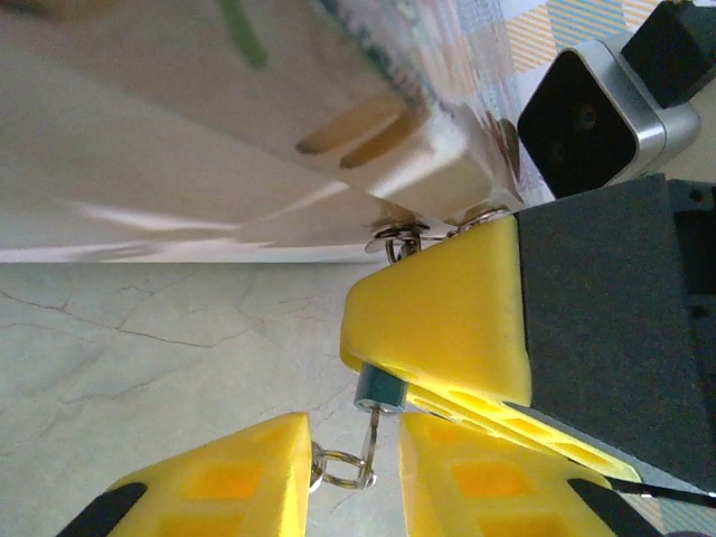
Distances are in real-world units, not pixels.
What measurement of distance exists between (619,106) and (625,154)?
0.013 metres

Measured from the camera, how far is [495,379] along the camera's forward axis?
75mm

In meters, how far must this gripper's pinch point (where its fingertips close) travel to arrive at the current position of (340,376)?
0.100

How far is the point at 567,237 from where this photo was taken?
0.083m

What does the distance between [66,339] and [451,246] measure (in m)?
0.094

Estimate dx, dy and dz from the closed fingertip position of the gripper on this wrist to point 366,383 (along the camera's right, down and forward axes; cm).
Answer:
(0.2, -1.1, 0.0)

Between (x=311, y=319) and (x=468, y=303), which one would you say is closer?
(x=468, y=303)

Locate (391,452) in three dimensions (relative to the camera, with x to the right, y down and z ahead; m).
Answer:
(0.019, 0.089, 0.214)

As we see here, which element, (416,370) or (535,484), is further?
(416,370)

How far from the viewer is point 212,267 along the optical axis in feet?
0.478

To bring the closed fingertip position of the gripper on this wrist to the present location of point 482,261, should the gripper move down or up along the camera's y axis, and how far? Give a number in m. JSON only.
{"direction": "up", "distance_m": 0.037}

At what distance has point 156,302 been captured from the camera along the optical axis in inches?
5.00

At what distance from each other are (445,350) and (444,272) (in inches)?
0.61

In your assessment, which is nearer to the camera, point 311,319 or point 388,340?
point 388,340

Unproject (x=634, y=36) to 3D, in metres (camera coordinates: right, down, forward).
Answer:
(0.077, -0.064, 0.118)

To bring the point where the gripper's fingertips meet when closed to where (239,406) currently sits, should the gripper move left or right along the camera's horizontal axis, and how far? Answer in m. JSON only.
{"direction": "left", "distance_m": 0.038}

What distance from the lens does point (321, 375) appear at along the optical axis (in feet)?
0.597

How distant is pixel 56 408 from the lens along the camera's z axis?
101 mm

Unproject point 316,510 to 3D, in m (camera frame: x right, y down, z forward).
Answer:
(-0.013, 0.091, 0.164)

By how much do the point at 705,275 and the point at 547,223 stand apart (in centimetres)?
3.8

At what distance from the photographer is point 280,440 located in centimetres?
7.7

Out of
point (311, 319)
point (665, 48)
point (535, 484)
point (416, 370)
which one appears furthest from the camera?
point (311, 319)

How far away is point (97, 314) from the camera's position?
0.113 m

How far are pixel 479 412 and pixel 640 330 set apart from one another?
0.032m

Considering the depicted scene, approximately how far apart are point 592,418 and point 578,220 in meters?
0.036

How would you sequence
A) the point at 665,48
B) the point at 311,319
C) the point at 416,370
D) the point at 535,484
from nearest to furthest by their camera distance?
1. the point at 535,484
2. the point at 416,370
3. the point at 665,48
4. the point at 311,319

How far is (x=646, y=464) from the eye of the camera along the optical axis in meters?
0.071
